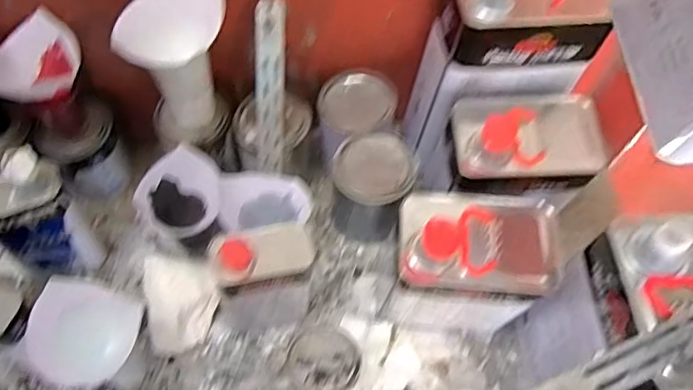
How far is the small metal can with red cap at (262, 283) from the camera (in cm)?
67.9
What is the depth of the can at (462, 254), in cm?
65.9
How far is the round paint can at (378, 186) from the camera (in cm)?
76.3
